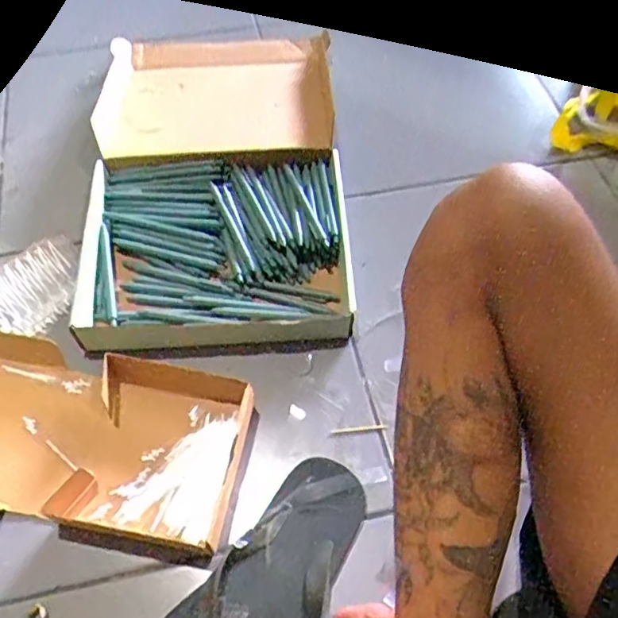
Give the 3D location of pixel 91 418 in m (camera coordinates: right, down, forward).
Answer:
(-0.226, 0.113, 0.620)

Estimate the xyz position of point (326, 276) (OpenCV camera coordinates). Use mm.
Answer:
(21, -38, 687)

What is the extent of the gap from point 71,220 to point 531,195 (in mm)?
542

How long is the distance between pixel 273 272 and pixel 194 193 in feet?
0.49

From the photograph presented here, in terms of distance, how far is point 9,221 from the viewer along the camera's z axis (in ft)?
2.44

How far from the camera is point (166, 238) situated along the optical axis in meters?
0.71

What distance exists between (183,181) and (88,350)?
0.788ft

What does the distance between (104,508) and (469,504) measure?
14.02 inches

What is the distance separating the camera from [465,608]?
0.39 metres

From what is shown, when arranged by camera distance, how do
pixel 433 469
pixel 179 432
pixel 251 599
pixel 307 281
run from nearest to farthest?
1. pixel 433 469
2. pixel 251 599
3. pixel 179 432
4. pixel 307 281

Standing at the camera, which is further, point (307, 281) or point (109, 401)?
point (307, 281)

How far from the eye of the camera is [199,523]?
21.98 inches

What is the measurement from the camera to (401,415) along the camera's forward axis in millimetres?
431

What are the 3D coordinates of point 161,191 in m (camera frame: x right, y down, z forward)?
(-0.182, -0.146, 0.738)

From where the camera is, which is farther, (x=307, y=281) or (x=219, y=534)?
(x=307, y=281)

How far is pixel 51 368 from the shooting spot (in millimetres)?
636

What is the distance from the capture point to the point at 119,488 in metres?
0.58

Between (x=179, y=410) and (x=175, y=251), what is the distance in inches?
7.63

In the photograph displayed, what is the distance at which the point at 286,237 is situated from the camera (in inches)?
27.27

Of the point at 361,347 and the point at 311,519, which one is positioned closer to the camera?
the point at 311,519

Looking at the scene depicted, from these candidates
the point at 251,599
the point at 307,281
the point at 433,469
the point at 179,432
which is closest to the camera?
the point at 433,469

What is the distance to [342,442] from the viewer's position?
61.0cm

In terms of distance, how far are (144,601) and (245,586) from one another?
0.09 metres
